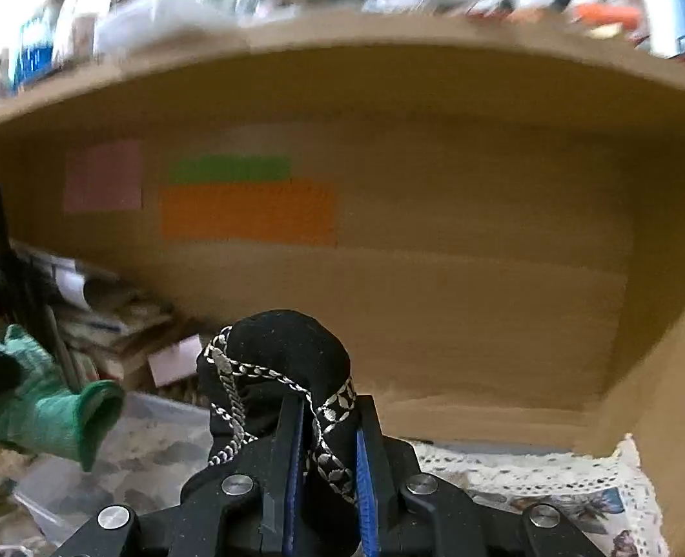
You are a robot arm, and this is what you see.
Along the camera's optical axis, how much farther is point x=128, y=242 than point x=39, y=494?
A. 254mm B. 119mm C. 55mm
A
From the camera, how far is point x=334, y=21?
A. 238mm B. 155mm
B
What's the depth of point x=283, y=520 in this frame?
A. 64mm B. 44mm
A
